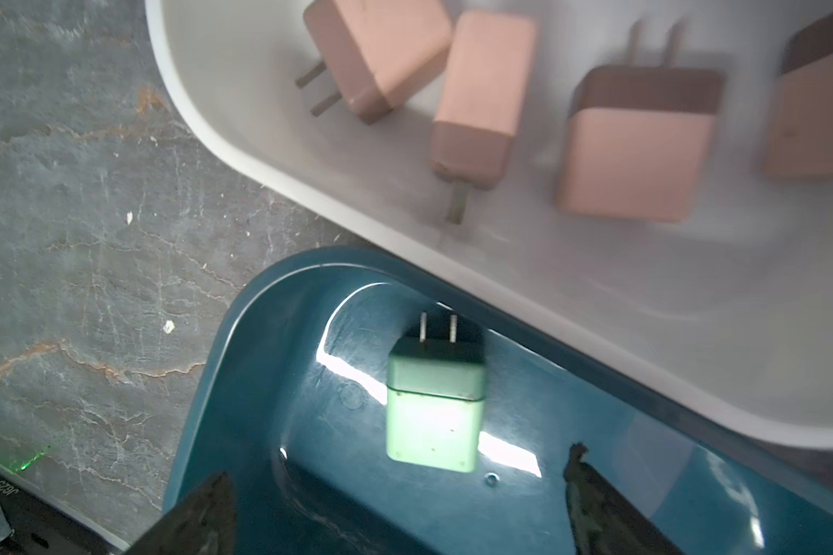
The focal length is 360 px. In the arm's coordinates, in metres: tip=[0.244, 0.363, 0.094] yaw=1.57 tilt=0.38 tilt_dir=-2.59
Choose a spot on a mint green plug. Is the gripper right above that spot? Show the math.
Mint green plug: pixel (435, 369)
Going straight down, the gripper lands at: (429, 405)
Error right in the picture: about 0.002 m
Error up in the picture: about 0.015 m
Picture right, in the arm's axes = (cos(yaw), sin(yaw)) = (cos(1.57), sin(1.57)) = (0.001, 1.000)
Picture up, in the arm's axes = (-sin(yaw), cos(yaw)) = (-1.000, 0.001)
Move = error right * picture right + error up * picture up = 0.002 * (0.001, 1.000) + 0.015 * (-1.000, 0.001) = (-0.015, 0.002) m
Target = tip + move = (0.244, 0.363) + (-0.015, 0.002) = (0.229, 0.365) m
Length of the move = sqrt((-0.015)^2 + 0.002^2) = 0.015 m
Lined up (within 0.02 m)? 0.015 < 0.02, so yes
